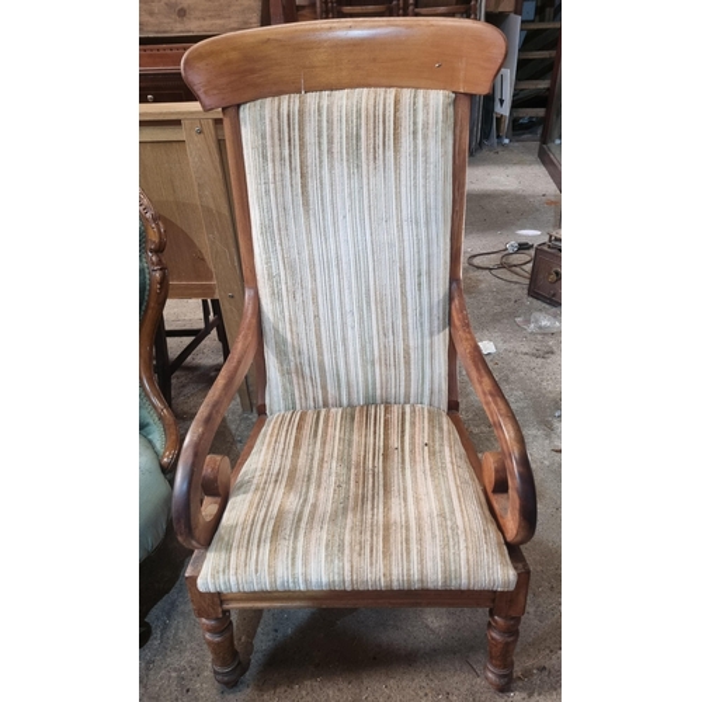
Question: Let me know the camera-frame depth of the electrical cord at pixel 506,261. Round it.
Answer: Maybe 3.02m.

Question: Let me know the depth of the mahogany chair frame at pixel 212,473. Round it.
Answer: Maybe 1.31m.

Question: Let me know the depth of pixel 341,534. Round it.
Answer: Maybe 1.28m.

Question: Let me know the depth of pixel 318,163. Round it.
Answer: Maybe 1.42m.

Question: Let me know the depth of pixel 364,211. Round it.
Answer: Maybe 1.44m.

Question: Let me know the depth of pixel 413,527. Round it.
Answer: Maybe 1.27m.

